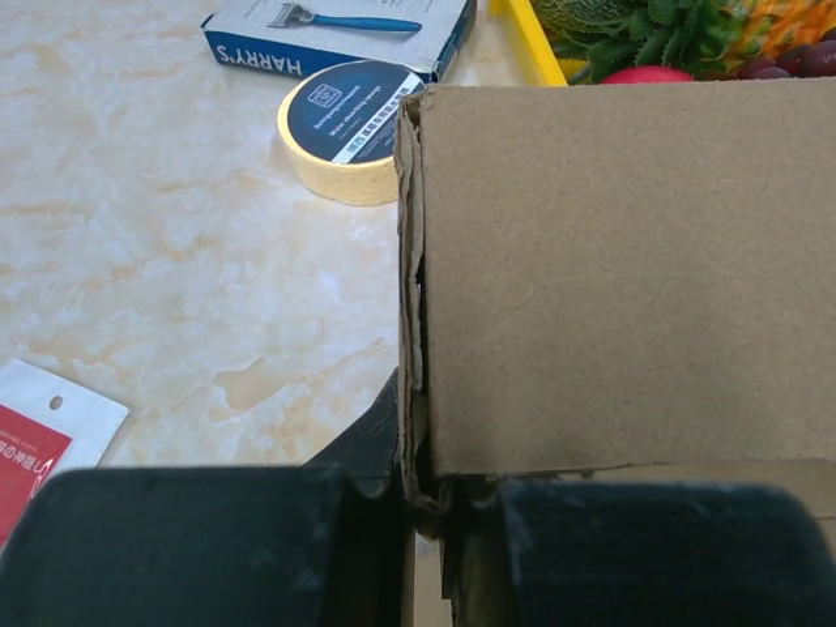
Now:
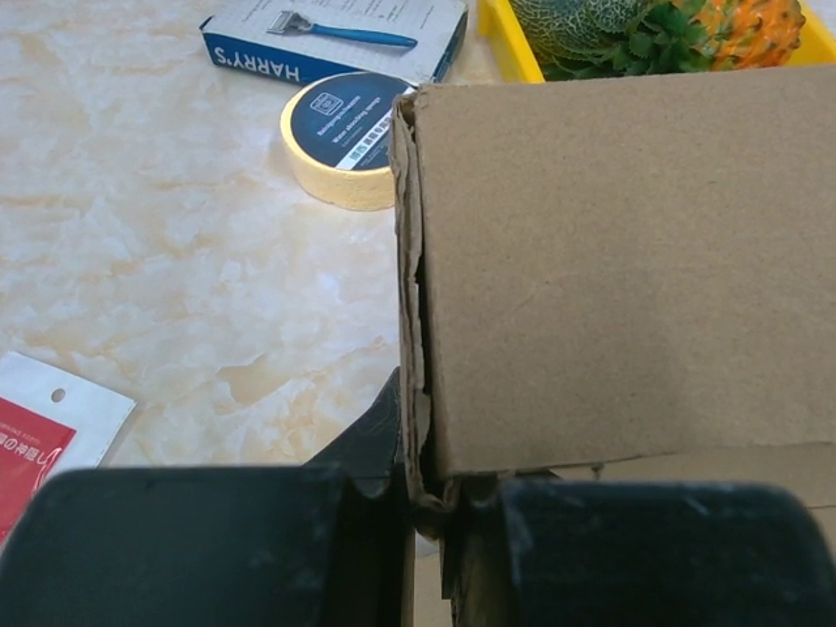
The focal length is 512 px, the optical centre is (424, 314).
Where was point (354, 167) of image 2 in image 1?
[351, 160]
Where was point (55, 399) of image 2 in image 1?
[53, 406]
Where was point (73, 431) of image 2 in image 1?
[69, 439]
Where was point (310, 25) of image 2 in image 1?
[311, 16]
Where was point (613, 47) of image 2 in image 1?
[631, 15]
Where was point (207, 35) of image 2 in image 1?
[208, 34]
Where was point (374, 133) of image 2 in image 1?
[373, 124]
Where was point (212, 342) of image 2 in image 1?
[208, 347]
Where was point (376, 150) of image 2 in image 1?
[375, 141]
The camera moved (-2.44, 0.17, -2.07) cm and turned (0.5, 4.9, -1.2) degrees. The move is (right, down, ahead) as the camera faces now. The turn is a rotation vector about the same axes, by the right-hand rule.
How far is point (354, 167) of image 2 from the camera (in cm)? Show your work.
Match in image 1: (351, 160)
Lens distortion: small
Without the rotation = (351, 160) rotated by (-0.5, -4.9, 1.2) degrees = (309, 160)
Parallax in x = 309 - 354 = -45 px
Pixels from centre = 309 - 424 = -115 px
Depth = (focal length * move right - pixels from centre * move ahead) / parallax = (512 * (-2.44) - (-115) * (-2.07)) / (-45) = (-1249.28 - 238.05) / (-45) = -1487.33 / (-45) = 33.1 cm
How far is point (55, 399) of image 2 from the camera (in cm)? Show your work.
Match in image 1: (53, 406)
Lens distortion: small
Without the rotation = (53, 406) rotated by (-0.5, -4.9, 1.2) degrees = (-21, 408)
Parallax in x = -21 - 55 = -76 px
Pixels from centre = -21 - 424 = -445 px
Depth = (focal length * move right - pixels from centre * move ahead) / parallax = (512 * (-2.44) - (-445) * (-2.07)) / (-76) = (-1249.28 - 921.15) / (-76) = -2170.43 / (-76) = 28.6 cm
